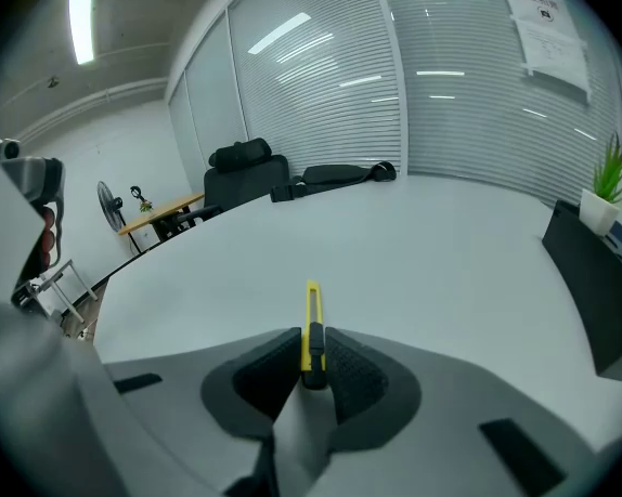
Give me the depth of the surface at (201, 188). 2123 mm
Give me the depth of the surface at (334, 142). 748 mm
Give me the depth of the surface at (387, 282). 151 mm
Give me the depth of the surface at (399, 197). 367 mm
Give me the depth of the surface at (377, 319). 119 mm
